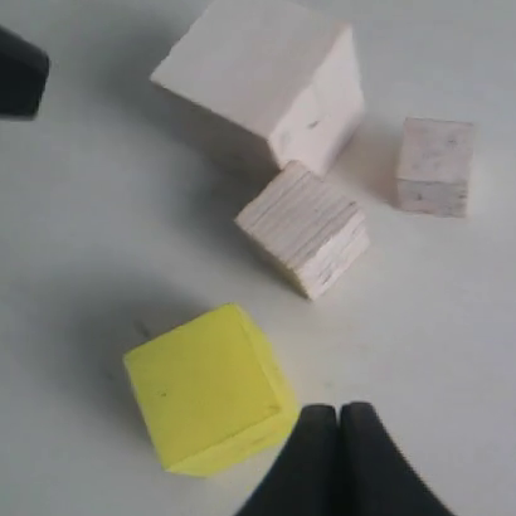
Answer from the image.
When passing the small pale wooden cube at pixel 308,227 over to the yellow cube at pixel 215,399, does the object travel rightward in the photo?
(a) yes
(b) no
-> b
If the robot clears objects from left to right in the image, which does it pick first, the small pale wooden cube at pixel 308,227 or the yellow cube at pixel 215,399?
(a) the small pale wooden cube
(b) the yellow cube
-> b
